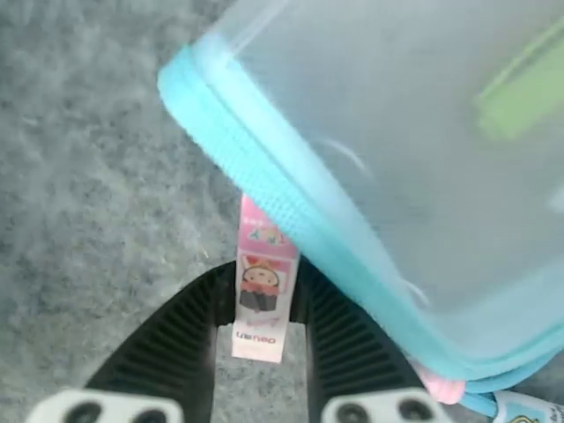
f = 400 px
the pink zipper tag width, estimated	0.7 inches
